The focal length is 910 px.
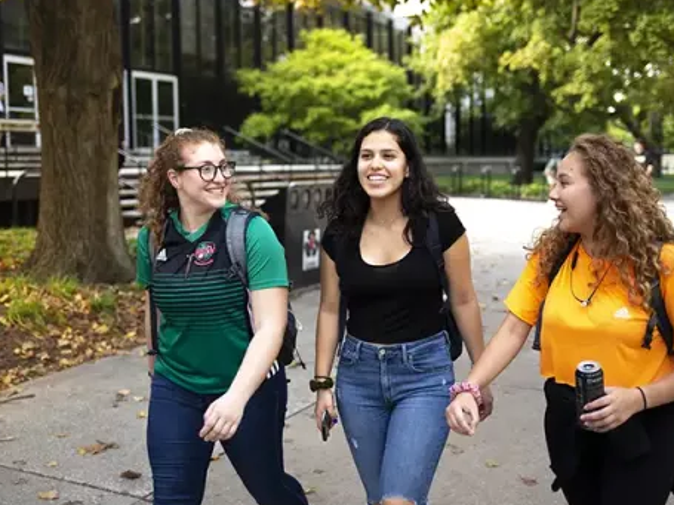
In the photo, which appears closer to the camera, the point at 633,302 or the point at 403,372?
the point at 633,302

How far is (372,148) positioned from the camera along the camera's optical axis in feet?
10.7

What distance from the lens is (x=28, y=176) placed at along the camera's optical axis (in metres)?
16.7

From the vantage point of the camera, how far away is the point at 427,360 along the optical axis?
3.15 meters

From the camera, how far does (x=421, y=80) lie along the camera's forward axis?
48.0 m

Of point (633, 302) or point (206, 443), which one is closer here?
point (633, 302)

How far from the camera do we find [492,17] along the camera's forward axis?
28.2m

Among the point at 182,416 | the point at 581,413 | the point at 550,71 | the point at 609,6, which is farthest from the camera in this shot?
the point at 550,71

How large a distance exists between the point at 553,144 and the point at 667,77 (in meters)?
24.5

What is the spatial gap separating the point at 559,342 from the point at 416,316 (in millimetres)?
648

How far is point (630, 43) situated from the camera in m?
25.3

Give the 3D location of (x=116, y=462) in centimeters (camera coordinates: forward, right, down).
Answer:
(512, -123, 117)

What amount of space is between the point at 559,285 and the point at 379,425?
33.1 inches

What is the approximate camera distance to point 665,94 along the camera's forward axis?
30.2 meters

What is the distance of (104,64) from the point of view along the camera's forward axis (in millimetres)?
9726

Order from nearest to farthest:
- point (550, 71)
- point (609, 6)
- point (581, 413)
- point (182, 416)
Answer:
point (581, 413) < point (182, 416) < point (609, 6) < point (550, 71)

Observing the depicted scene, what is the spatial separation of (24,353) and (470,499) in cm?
430

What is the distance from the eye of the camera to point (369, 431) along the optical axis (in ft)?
10.4

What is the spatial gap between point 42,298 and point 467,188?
81.2 feet

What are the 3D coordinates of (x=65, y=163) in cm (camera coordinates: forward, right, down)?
(964, -285, -94)

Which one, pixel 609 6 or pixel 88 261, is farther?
pixel 609 6

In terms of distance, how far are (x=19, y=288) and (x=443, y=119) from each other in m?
42.3

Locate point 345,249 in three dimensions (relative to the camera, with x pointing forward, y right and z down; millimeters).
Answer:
(3309, 33, -11)
